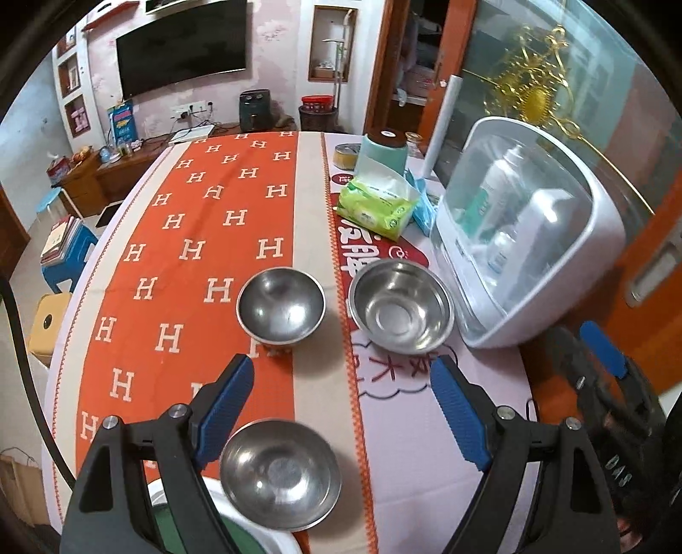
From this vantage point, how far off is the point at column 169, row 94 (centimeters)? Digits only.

127.2

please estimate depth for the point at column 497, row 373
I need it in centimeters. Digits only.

34.4

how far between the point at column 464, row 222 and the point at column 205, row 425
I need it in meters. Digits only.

0.417

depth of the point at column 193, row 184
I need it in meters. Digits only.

0.532

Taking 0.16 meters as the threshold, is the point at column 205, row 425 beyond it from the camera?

No.

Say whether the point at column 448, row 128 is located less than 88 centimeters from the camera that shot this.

Yes.

